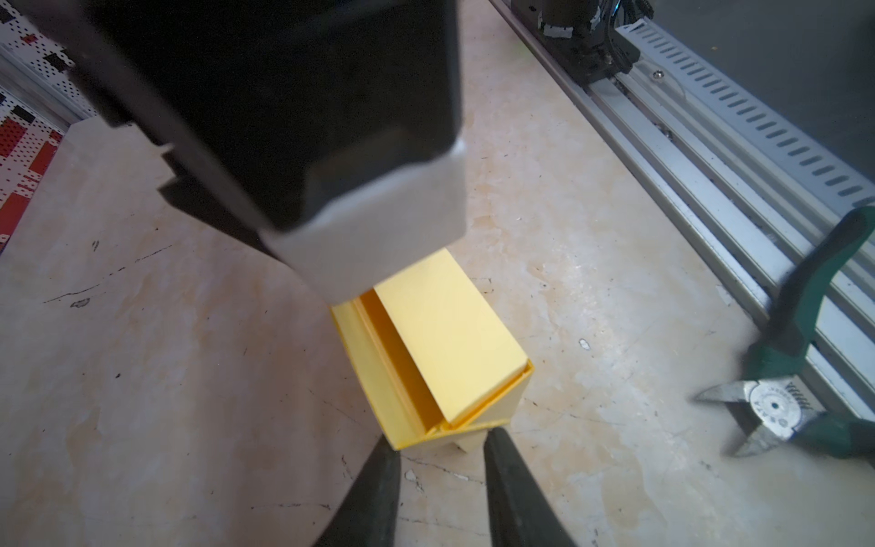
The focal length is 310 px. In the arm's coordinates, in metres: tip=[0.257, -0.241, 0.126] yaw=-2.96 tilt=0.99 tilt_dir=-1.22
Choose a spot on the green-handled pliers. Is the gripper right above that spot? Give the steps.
Green-handled pliers: at (782, 395)
Going straight down, the gripper lands at: (489, 450)
Error right in the picture ≈ 0.167 m
Error up in the picture ≈ 0.022 m
Picture right, in the arm's axes = (cos(yaw), sin(yaw)) = (cos(-2.96), sin(-2.96)) = (-0.984, -0.181)
Picture up, in the arm's axes = (-sin(yaw), cos(yaw)) = (0.181, -0.984)
Move = error right * picture right + error up * picture up = 0.167 * (-0.984, -0.181) + 0.022 * (0.181, -0.984) = (-0.160, -0.052) m
Goal = tip + move = (0.257, -0.241) + (-0.160, -0.052) = (0.097, -0.293) m
Length of the move = sqrt((-0.160)^2 + (-0.052)^2) = 0.168 m
Lined up (within 0.02 m)? 0.168 >= 0.02, so no
